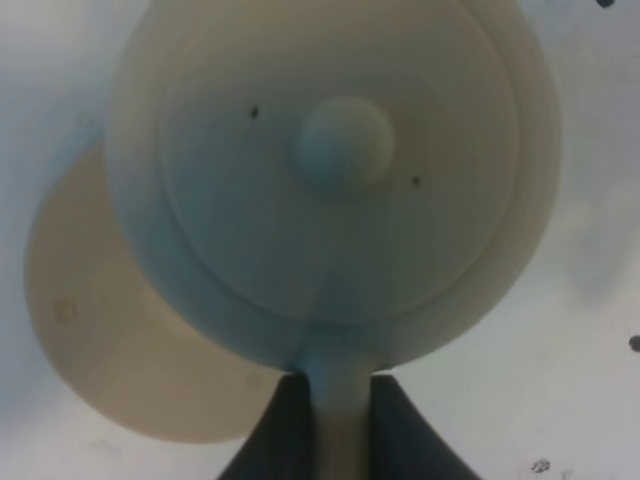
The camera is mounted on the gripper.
(1) What is the depth value of the spot at (166,318)? (in centimeters)
Solution: 20.7 centimetres.
(2) What distance is the spot at (538,316) from the camera at? (in centimeters)
Solution: 21.7 centimetres.
(3) depth from camera for the spot at (92,291)
(in centimeters)
Solution: 20.4 centimetres.
(4) Is the spot at (548,293) in excess of 50 centimetres from the lens?
Solution: No.
(5) Compare the depth of the spot at (475,347) and the spot at (215,202); which is closer to the camera?
Solution: The spot at (215,202).
